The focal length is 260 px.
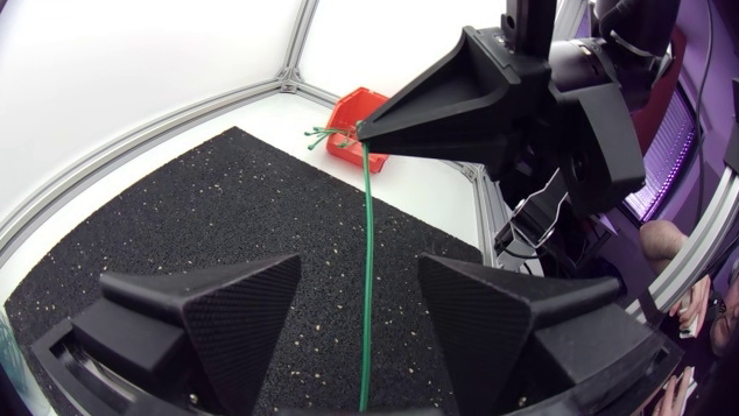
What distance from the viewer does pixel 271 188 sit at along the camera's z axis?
0.416 metres

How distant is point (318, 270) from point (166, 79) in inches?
18.85

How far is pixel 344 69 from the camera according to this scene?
0.747m

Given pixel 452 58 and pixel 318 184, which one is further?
pixel 318 184

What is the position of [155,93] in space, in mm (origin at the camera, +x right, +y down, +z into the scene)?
(-424, -219, 360)

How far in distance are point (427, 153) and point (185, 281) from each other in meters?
0.123

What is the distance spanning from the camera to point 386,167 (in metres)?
0.637

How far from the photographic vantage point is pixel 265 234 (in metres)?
0.344

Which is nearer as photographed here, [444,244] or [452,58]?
[452,58]

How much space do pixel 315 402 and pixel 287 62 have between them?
885mm

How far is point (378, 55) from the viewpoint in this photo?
2.288ft

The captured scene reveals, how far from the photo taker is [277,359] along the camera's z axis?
0.758 feet

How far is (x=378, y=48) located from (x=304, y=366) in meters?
0.789

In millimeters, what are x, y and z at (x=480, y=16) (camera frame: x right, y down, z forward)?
(322, -527, 551)

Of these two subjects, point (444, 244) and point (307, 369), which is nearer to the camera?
point (307, 369)

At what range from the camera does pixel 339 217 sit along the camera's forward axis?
428 millimetres

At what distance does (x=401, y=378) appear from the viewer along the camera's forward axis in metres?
0.262
